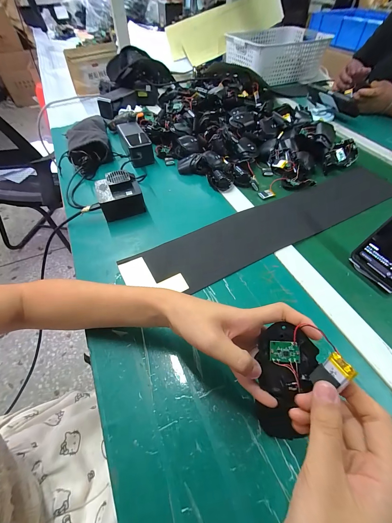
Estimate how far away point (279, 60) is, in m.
0.86
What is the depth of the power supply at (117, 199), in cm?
43.3
